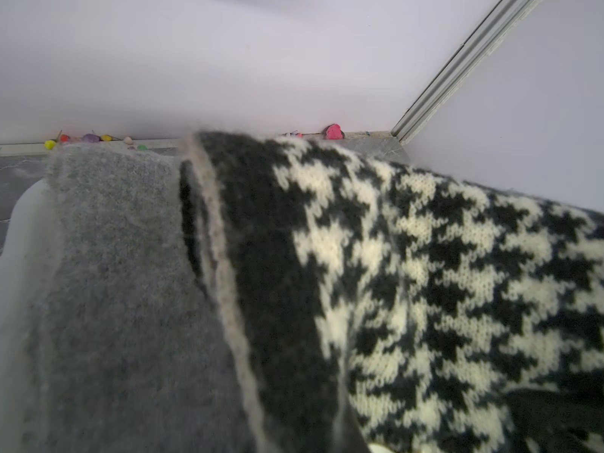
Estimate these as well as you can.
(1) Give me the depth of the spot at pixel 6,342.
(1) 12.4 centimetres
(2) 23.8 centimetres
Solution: 1
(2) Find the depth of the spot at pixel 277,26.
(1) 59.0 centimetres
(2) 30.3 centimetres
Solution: 2
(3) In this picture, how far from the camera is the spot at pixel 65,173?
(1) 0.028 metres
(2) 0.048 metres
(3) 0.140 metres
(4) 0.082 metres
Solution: 3
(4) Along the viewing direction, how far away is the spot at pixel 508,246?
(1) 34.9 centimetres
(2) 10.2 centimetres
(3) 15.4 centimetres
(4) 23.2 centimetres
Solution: 2
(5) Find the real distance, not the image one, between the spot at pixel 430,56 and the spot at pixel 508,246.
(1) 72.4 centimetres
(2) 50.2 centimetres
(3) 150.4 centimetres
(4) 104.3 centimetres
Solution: 2
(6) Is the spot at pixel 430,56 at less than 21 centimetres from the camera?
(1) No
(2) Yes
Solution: 1
